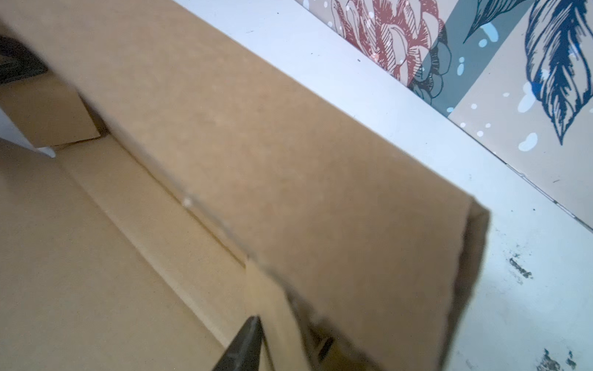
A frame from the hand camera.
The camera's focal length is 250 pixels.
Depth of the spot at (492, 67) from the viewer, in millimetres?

The depth is 340 millimetres.

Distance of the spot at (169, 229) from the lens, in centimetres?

It's 21.1 centimetres away.

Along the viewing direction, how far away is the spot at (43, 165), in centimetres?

Depth: 22.6 centimetres.

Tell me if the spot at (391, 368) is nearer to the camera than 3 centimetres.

Nope.

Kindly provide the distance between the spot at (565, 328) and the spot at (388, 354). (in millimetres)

Around 299 millimetres, point to point.

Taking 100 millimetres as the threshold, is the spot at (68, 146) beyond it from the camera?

Yep.

